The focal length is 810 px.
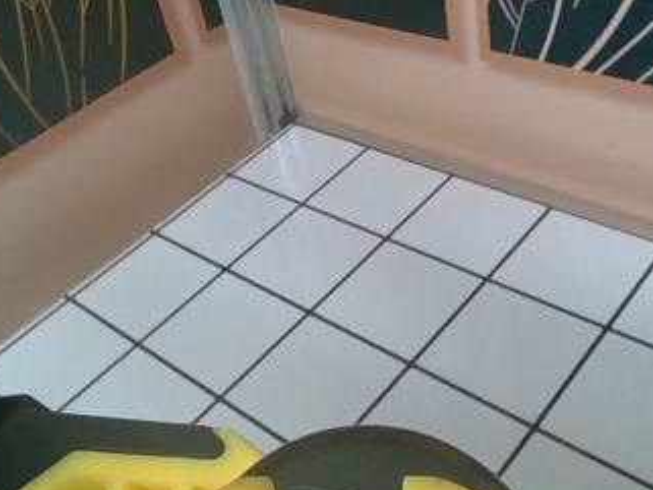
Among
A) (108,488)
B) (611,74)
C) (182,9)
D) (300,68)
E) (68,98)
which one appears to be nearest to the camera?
(108,488)

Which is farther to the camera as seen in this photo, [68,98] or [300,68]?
[300,68]

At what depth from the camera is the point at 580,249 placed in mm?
633

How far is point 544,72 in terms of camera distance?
646mm

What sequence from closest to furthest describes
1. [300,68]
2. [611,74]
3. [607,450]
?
[607,450] < [611,74] < [300,68]

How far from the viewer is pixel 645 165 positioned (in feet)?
2.076

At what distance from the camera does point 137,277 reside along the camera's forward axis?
711 millimetres

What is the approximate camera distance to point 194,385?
60.3 centimetres

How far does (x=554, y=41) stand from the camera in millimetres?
621

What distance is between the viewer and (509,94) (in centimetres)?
68.6

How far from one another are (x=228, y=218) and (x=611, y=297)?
346 mm

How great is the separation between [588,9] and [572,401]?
283 millimetres

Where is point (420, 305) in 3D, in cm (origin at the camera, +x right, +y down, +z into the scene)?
(7.2, 4.7, 62.1)

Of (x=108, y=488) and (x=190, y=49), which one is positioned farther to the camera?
(x=190, y=49)

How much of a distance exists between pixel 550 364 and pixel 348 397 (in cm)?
14.1

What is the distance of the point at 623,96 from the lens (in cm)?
61.0

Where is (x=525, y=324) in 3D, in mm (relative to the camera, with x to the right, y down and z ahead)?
(145, 58, 587)

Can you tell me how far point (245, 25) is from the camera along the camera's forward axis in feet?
2.715

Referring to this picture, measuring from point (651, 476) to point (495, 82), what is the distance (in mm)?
351

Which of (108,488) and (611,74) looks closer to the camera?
(108,488)

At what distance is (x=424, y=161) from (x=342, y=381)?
0.267 meters

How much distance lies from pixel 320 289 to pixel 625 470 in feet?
0.889

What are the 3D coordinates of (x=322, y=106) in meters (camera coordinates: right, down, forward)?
(-0.004, -0.150, 0.872)
